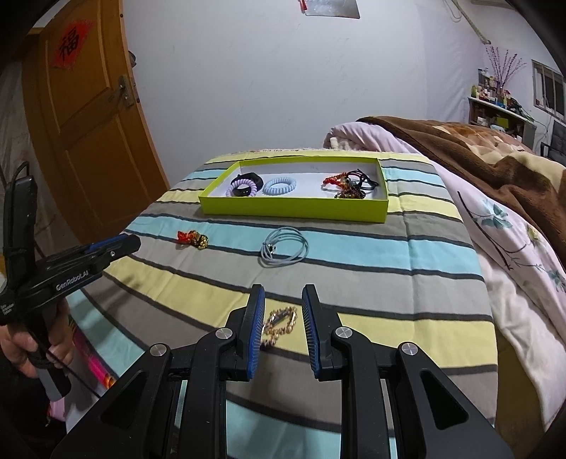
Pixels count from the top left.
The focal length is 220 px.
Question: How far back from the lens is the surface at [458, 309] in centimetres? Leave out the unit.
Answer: 14.5

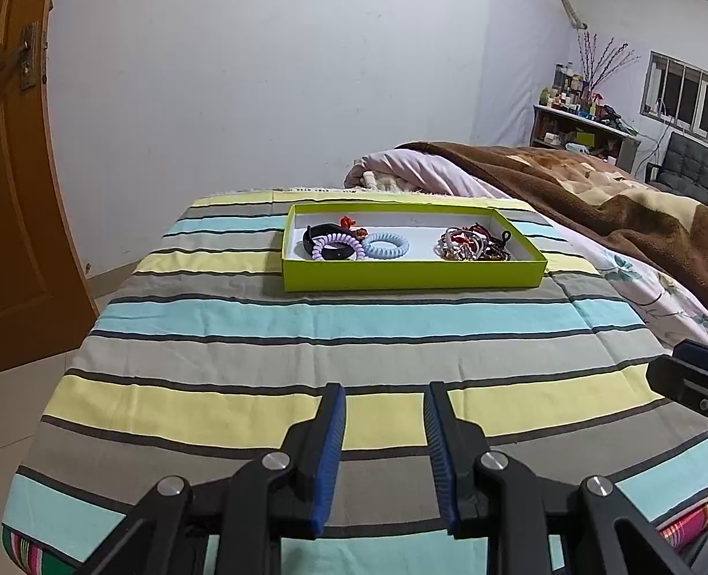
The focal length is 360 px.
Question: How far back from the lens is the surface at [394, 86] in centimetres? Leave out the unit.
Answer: 146.6

